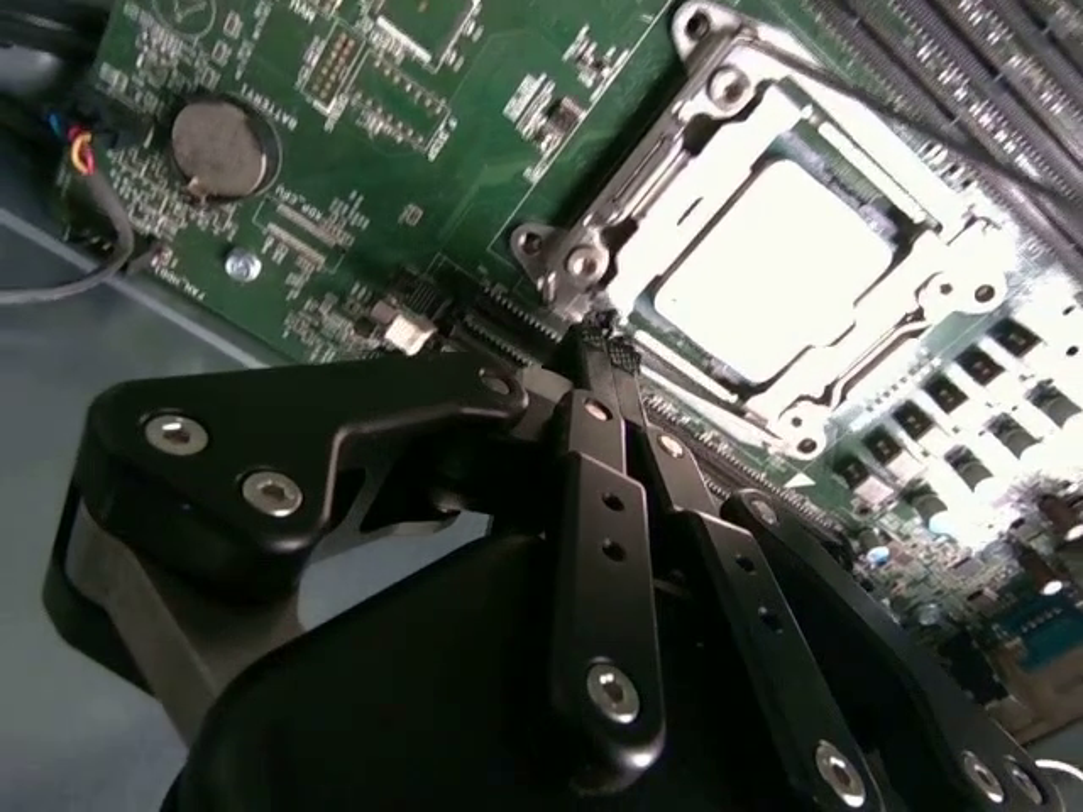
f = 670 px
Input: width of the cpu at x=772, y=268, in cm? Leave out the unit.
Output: 4.3
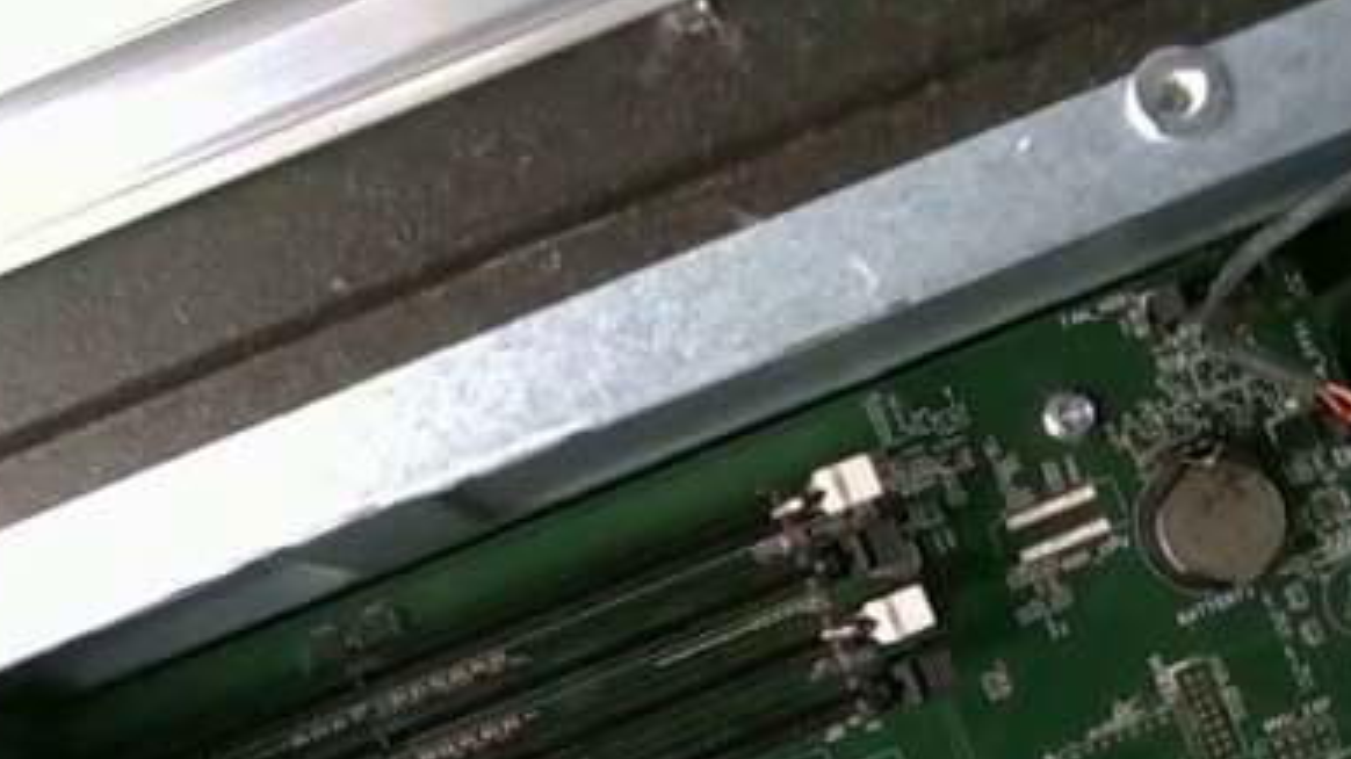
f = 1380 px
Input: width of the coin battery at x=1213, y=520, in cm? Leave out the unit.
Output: 2.2
